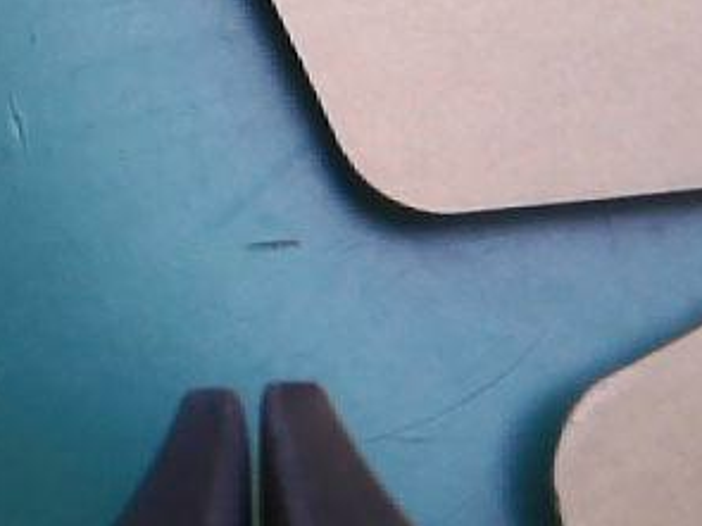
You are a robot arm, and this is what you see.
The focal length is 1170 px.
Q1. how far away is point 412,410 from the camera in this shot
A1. Roughly 20.7 centimetres.

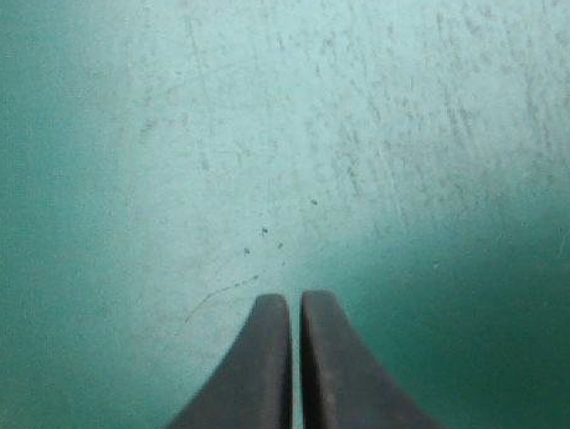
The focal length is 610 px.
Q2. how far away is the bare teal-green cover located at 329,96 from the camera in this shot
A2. Roughly 33.4 centimetres.

